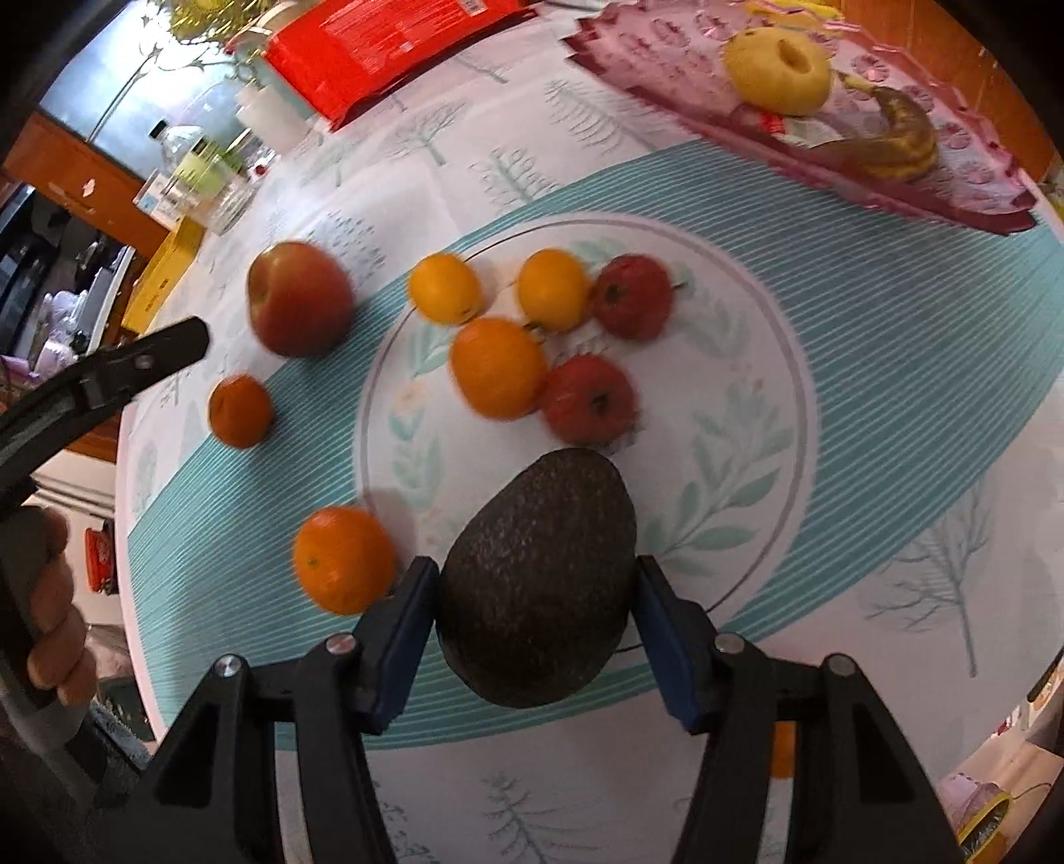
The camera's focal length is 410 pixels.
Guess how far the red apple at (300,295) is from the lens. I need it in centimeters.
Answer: It's 16.3 centimeters away.
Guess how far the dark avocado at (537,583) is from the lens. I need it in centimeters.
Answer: It's 9.7 centimeters away.
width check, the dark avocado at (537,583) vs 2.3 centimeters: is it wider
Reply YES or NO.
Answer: YES
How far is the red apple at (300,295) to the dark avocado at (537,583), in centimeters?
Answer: I'd say 17.1 centimeters.
